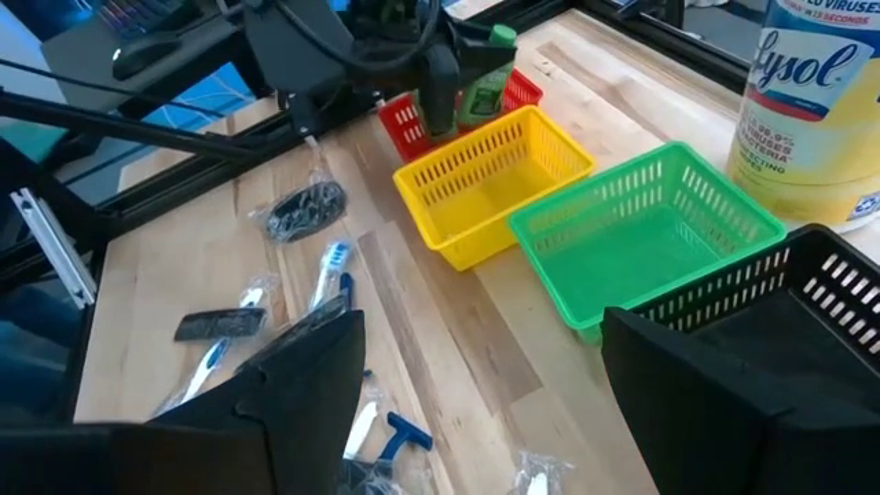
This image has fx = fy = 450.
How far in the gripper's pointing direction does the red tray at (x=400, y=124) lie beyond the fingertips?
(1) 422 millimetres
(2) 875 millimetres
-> (1) 422 millimetres
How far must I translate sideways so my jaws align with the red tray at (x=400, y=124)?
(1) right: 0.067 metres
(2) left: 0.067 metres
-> (2) left: 0.067 metres
